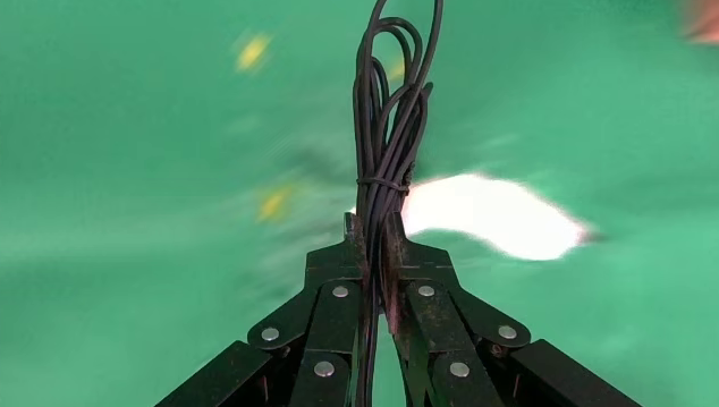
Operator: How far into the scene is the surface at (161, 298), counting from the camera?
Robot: About 0.214 m.
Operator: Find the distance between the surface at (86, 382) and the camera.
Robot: About 0.200 m.
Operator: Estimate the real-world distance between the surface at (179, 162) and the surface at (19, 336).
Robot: About 0.100 m.
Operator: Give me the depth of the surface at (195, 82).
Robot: About 0.242 m.
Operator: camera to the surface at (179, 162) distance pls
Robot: About 0.230 m.
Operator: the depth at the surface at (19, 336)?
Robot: About 0.199 m.
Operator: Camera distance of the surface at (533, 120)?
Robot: About 0.272 m.
